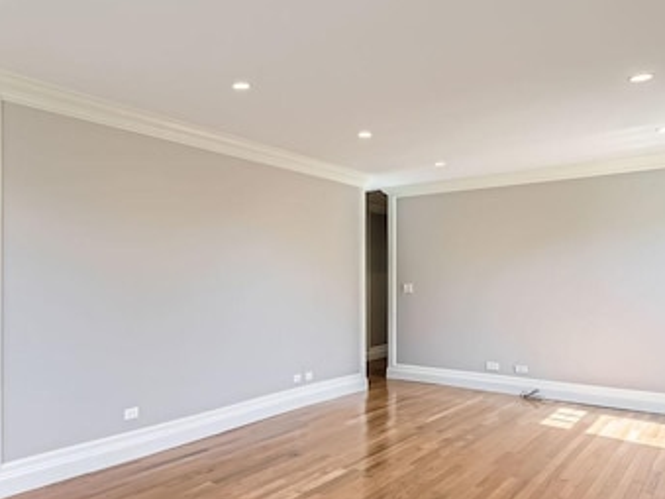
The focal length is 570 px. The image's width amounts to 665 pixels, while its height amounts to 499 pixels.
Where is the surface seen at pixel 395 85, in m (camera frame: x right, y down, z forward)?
(0.37, -1.05, 3.93)

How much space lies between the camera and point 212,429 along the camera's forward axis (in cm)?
486

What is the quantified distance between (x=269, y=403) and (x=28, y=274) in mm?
2881

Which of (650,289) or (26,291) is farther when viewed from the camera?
(650,289)

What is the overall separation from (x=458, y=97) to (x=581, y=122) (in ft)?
4.75

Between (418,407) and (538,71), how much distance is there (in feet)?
12.2

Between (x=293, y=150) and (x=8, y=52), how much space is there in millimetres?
3081

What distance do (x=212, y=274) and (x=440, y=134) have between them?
2.33 metres

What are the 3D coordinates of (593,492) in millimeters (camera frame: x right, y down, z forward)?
(1675, 1609, 4024)

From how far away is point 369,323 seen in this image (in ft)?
32.1

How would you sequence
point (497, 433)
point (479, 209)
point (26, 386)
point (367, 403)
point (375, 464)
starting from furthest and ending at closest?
point (479, 209)
point (367, 403)
point (497, 433)
point (375, 464)
point (26, 386)

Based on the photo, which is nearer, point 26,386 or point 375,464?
point 26,386

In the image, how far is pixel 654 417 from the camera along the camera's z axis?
6271 mm

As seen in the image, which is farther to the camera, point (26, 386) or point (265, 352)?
point (265, 352)

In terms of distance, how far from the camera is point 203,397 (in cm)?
483

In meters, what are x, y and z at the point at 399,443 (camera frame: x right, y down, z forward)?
(0.54, 1.65, 4.92)

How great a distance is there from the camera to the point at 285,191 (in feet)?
19.8

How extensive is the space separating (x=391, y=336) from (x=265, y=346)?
285 cm

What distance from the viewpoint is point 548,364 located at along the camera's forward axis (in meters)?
7.06

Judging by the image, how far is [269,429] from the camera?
515cm

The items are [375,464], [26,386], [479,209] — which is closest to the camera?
[26,386]

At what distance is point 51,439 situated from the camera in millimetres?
3538

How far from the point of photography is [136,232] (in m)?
4.25
